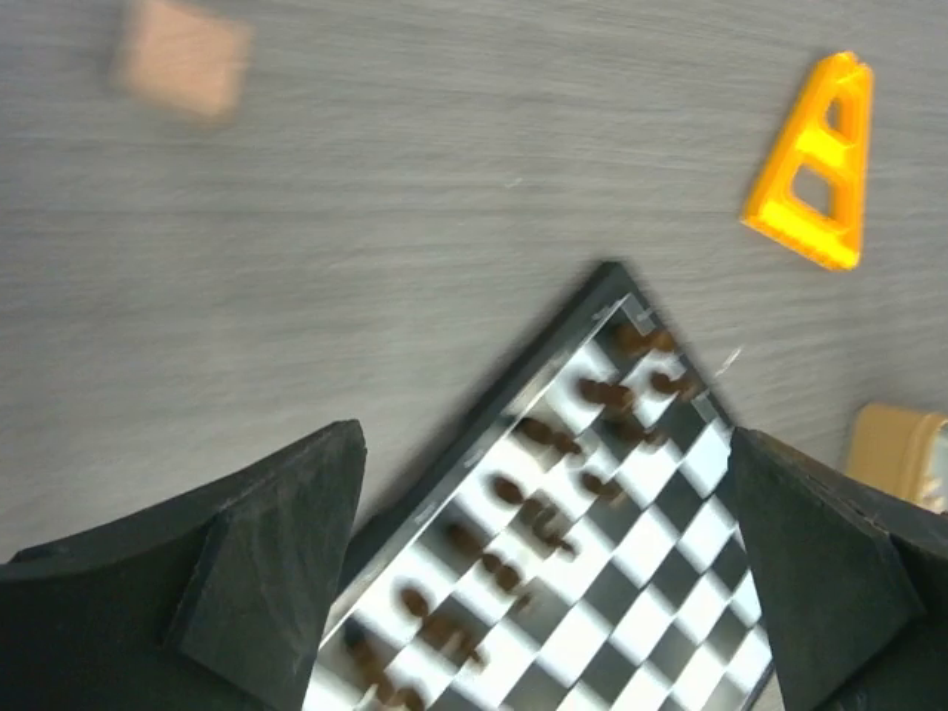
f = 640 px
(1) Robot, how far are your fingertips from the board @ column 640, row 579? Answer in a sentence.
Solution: Right now, the board @ column 640, row 579 is 233 mm from the gripper tips.
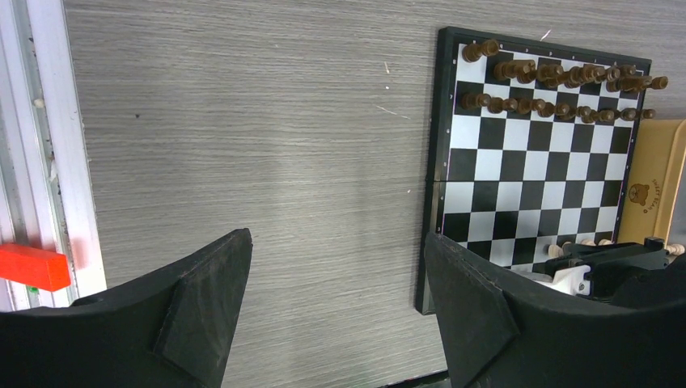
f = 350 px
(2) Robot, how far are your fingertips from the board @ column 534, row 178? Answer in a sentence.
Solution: Right now, the board @ column 534, row 178 is 314 mm from the gripper tips.
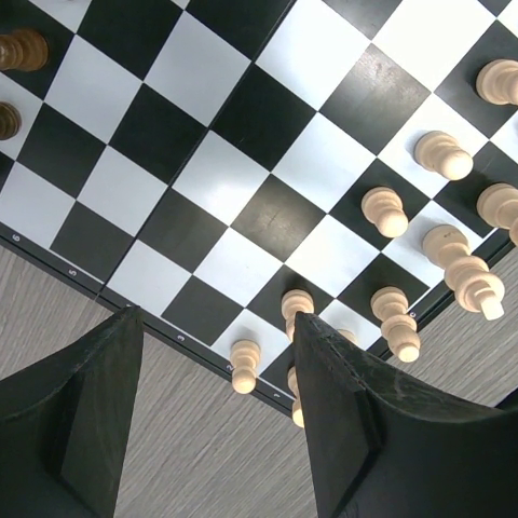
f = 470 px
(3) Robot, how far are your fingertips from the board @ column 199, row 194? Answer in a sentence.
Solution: Right now, the board @ column 199, row 194 is 77 mm from the gripper tips.
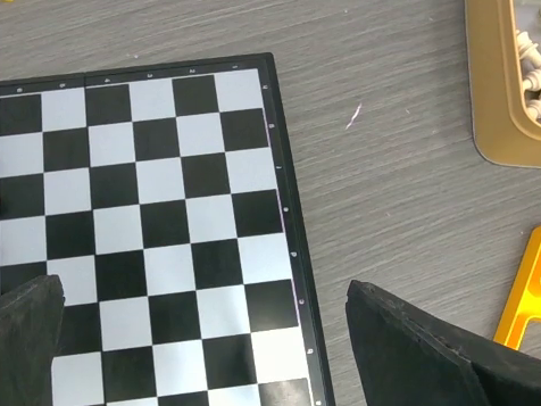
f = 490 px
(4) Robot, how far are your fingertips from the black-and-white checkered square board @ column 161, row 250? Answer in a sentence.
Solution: Right now, the black-and-white checkered square board @ column 161, row 250 is 183 mm from the gripper tips.
